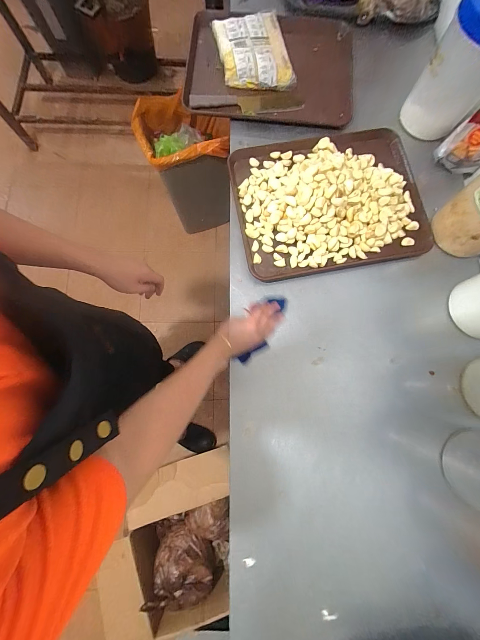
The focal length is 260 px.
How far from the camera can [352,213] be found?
61.5 cm

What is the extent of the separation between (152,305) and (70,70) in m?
1.52

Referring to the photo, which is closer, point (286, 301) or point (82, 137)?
point (286, 301)

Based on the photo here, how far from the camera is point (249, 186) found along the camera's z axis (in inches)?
25.62

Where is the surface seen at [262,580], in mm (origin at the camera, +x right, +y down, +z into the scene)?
(44, 501, 505)

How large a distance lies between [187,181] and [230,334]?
3.031 ft

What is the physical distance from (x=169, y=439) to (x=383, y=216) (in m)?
0.65

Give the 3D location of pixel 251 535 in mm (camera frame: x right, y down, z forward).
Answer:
(22, 421, 513)

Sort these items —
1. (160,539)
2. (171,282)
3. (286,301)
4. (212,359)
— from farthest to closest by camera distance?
(171,282) > (160,539) > (286,301) > (212,359)

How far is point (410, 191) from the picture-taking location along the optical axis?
26.09 inches

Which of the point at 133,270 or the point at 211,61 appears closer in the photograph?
the point at 133,270

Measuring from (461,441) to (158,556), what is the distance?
1119mm

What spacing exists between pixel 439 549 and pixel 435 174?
0.90 metres

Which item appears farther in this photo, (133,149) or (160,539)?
(133,149)

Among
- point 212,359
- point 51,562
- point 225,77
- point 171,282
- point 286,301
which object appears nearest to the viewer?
point 51,562

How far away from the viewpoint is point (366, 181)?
0.63 meters

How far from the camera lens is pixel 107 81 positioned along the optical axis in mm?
1526

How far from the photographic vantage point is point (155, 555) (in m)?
1.02

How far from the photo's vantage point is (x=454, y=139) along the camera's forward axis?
622 millimetres

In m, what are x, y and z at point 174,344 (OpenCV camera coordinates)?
(-0.339, 0.127, 1.363)

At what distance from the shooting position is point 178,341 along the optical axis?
1.37 meters

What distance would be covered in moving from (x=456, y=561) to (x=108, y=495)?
0.73m

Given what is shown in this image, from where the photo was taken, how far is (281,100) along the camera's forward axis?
0.71 meters
